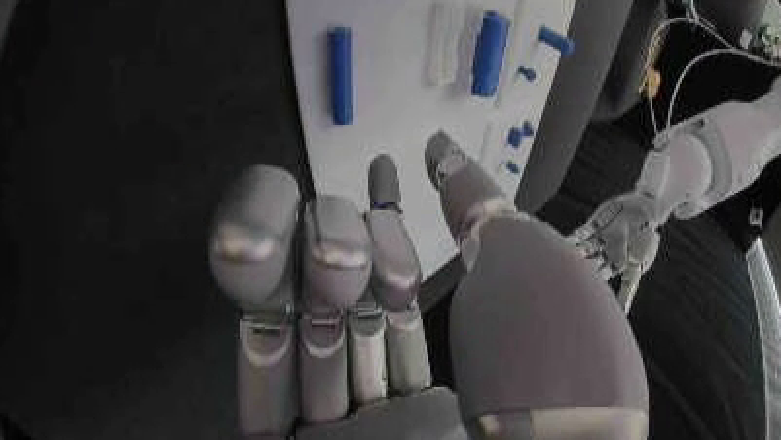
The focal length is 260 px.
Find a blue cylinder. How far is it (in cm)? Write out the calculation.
Location: (493, 37)
Edges: (481, 96), (496, 14)
Apparent size = √((496 - 481)² + (96 - 14)²) = 83 px
Physical size ≈ 6.0 cm
Depth = focal length × physical size / apparent size = 260 × 6.0 / 83 = 18.8 cm
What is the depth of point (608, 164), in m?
1.87
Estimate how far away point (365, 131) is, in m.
0.19
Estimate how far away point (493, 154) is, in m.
0.35
